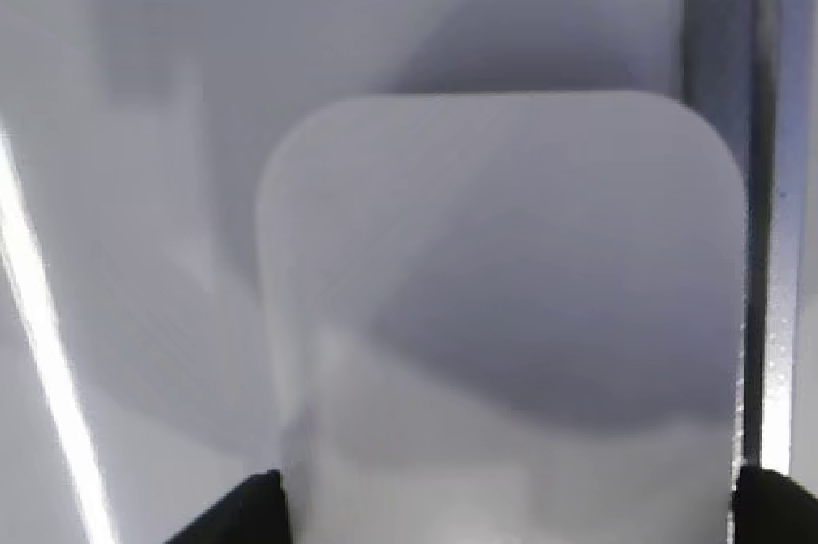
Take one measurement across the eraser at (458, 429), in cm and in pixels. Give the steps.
True size: about 6.2 cm
Endpoints: (282, 429), (733, 429)
Size in pixels = 733 - 282 = 451 px
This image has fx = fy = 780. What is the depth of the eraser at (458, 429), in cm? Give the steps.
Depth = focal length * true size / size in pixels = 780 * 6.2 / 451 = 10.7 cm
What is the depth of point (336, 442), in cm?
10.7
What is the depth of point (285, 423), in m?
0.108
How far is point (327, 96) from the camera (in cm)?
12.6
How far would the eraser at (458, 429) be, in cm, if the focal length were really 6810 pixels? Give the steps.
Depth = focal length * true size / size in pixels = 6810 * 6.2 / 451 = 93.6 cm
